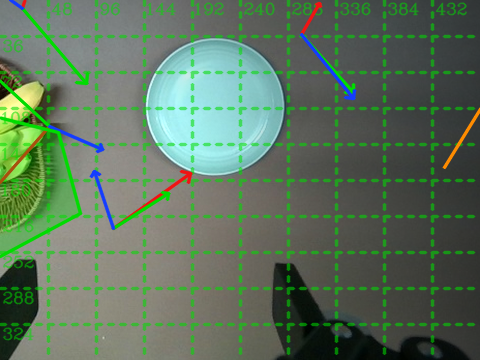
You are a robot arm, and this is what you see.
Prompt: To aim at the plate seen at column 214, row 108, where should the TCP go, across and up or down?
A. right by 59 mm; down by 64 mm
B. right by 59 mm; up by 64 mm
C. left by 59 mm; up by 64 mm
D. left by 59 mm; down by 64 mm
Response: B. right by 59 mm; up by 64 mm

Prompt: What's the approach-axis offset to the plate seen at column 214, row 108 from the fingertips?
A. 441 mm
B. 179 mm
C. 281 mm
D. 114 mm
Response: A. 441 mm

